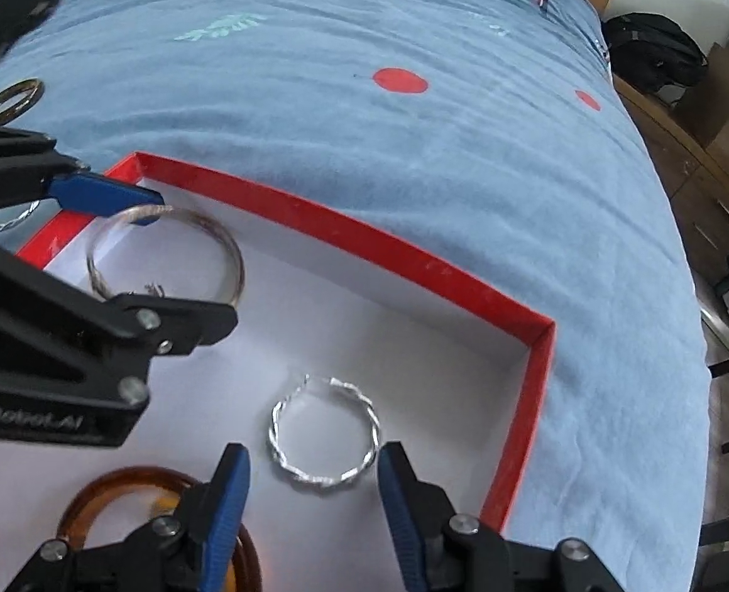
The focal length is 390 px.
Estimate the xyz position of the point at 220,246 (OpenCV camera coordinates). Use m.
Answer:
(-0.064, -0.024, 0.165)

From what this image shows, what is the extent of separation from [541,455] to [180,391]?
14.3cm

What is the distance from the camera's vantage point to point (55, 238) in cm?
12.9

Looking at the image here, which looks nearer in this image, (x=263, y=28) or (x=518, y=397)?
(x=518, y=397)

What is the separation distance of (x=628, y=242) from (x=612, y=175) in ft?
0.32

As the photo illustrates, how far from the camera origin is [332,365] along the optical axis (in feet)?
0.47

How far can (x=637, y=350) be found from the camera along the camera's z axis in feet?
0.59

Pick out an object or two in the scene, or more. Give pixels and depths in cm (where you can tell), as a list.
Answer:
- twisted silver hoop (323,432)
- tray (338,218): 13.8 cm

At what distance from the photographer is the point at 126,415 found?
6.7 centimetres

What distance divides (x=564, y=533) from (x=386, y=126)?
240 millimetres

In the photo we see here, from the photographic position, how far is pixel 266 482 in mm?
116

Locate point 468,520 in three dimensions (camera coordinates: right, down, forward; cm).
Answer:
(2.5, 4.9, 7.4)

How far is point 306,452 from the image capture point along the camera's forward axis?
0.406ft

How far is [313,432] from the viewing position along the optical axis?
0.13 metres

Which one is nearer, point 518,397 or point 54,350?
point 54,350

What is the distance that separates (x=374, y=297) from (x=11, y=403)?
13.0 cm

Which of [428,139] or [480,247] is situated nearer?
[480,247]

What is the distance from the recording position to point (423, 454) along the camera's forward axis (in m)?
0.13
